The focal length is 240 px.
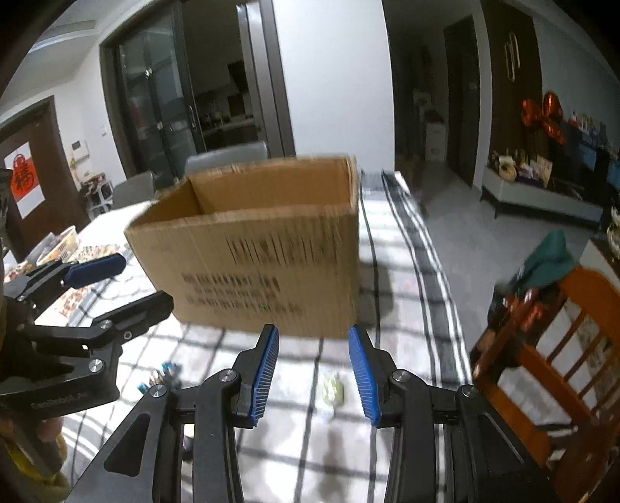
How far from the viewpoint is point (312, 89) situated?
41.70 inches

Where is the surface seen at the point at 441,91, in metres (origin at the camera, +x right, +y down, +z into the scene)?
(1.754, -2.410, 2.275)

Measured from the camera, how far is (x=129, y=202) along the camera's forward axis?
0.82 meters

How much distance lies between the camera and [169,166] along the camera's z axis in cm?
158.2

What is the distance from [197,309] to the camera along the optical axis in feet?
0.82

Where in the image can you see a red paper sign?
(21,179)

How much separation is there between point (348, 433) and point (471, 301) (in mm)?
1254

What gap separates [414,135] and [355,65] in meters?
2.40

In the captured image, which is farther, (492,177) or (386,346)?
(492,177)

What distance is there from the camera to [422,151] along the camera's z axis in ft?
9.38

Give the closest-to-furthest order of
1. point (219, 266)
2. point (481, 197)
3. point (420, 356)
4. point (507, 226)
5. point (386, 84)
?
1. point (219, 266)
2. point (420, 356)
3. point (386, 84)
4. point (507, 226)
5. point (481, 197)

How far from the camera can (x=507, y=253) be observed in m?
1.33

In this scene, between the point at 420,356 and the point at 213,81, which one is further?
the point at 213,81

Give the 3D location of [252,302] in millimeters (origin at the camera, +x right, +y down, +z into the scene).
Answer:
(-58, 34, 219)

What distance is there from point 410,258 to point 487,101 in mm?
2410

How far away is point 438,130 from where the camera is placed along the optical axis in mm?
2562

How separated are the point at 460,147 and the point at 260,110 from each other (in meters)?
2.42

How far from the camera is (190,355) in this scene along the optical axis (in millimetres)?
247
